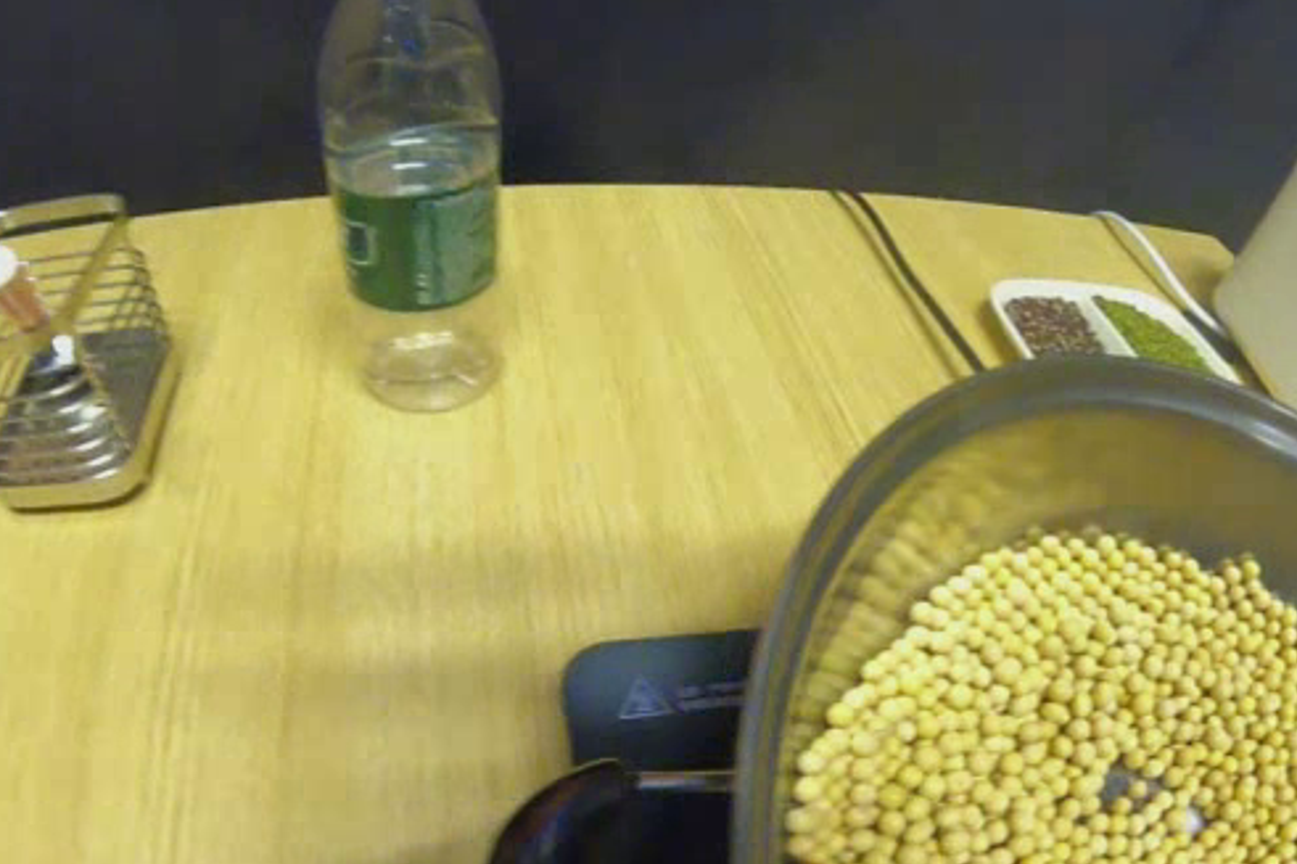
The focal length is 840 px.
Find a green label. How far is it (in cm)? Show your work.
Position in the image: (421, 241)
Edges: (344, 253), (494, 245)
Apparent size = sqrt((494 - 344)^2 + (253 - 245)^2) = 150 px
Physical size ≈ 5.0 cm
Distance from the camera = focal length * physical size / apparent size = 840 * 5.0 / 150 = 28.0 cm
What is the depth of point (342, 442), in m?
0.316
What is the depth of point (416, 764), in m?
0.229
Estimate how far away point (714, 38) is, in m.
0.391
